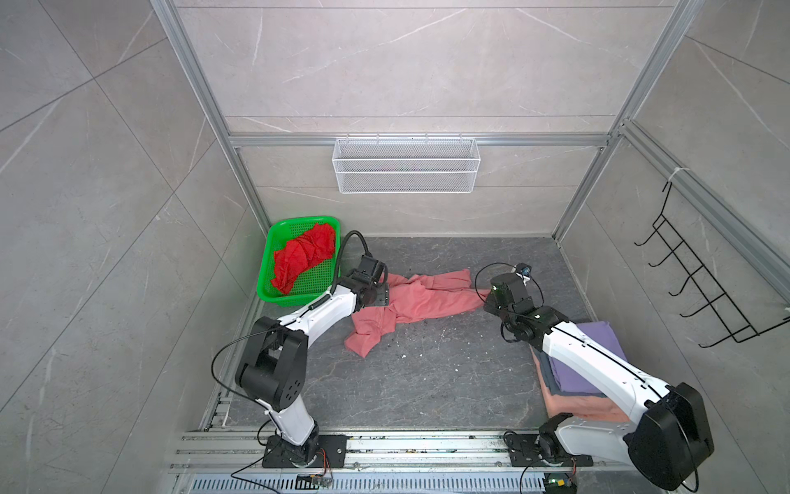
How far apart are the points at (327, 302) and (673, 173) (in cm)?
85.6
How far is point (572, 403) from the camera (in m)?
0.81
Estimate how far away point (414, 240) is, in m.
1.22
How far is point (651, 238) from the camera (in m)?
0.81
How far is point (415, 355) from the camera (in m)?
0.92
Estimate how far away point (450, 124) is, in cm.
91.3
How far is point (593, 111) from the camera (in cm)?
88.9
